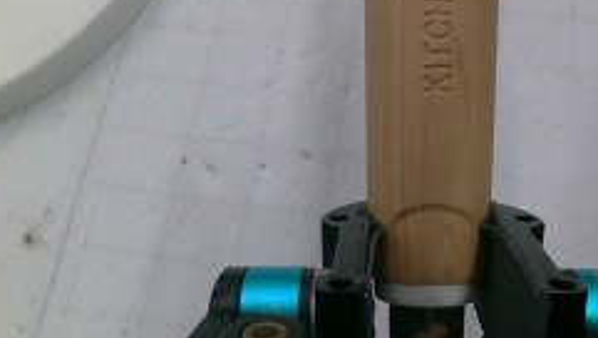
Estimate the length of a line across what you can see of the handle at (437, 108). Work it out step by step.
True span ≈ 2.0 cm
Opposite edges: (368, 108), (492, 108)
Span in the image = 492 - 368 = 124 px
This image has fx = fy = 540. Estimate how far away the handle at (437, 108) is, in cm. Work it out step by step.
Distance from the camera = focal length × true span / span in the image = 540 × 2.0 / 124 = 8.7 cm
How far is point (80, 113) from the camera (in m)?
0.177
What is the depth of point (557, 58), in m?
0.176
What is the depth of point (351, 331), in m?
0.072
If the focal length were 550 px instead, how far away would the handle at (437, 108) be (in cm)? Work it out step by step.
Distance from the camera = focal length × true span / span in the image = 550 × 2.0 / 124 = 8.9 cm
